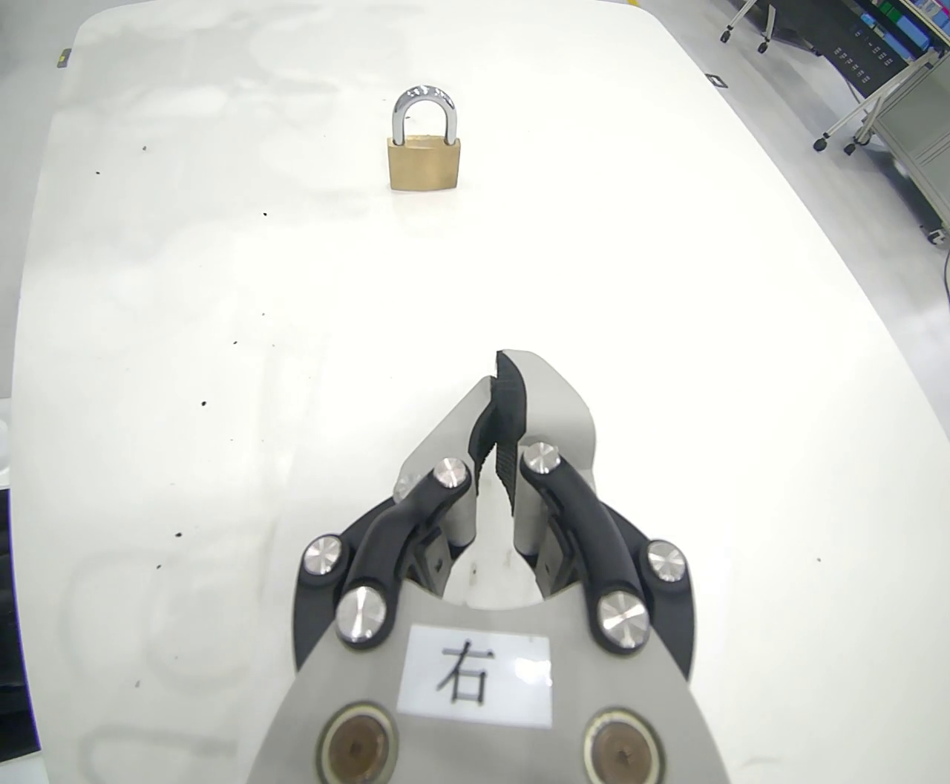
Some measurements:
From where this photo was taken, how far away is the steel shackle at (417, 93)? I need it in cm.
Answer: 18.8 centimetres
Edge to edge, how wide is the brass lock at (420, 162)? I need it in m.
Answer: 0.041 metres
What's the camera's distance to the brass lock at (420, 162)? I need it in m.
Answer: 0.219 metres
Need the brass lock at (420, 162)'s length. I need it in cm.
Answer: 5.8 centimetres
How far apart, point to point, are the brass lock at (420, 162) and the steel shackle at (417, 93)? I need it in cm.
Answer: 3.8 centimetres
